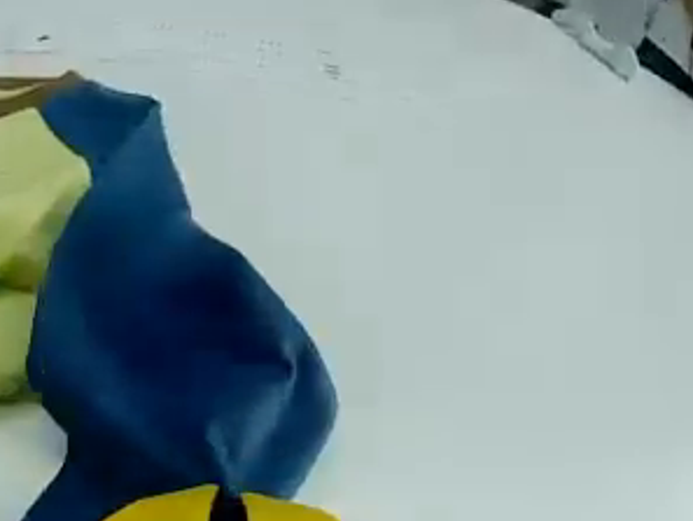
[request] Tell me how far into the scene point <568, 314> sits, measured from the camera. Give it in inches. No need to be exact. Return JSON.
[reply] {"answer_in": 10}
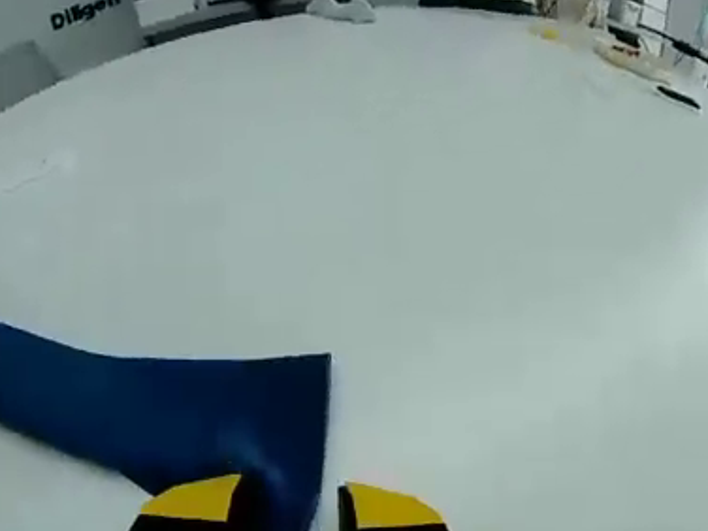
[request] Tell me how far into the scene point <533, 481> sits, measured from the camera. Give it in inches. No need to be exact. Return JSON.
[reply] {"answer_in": 5}
